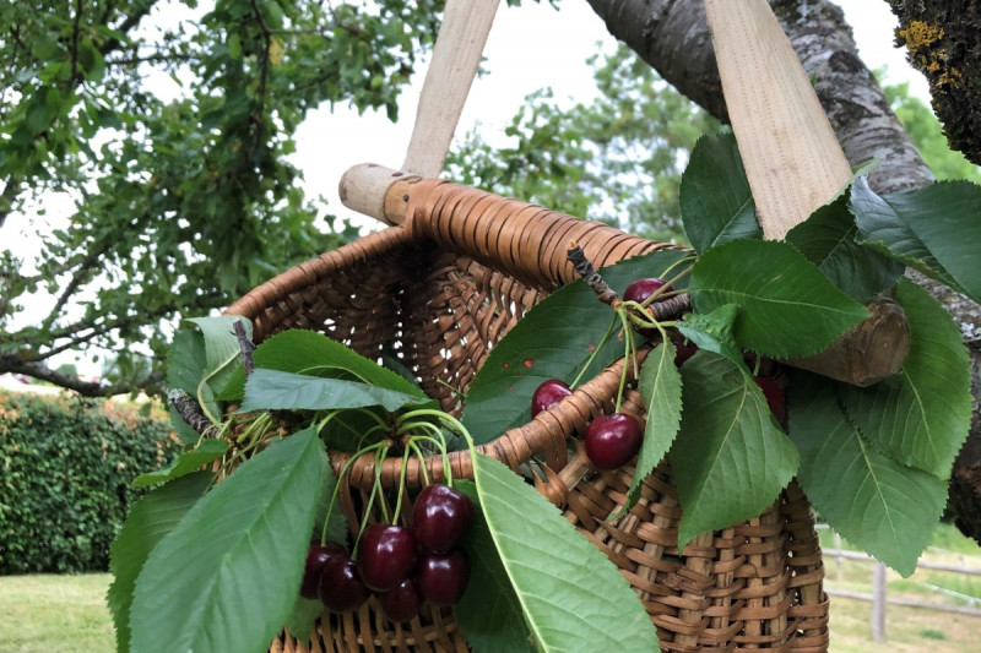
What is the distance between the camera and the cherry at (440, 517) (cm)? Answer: Somewhere near 41.8 cm.
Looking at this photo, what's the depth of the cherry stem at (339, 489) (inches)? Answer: 17.5 in, roughly.
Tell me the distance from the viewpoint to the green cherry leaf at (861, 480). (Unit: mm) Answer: It's 458 mm away.
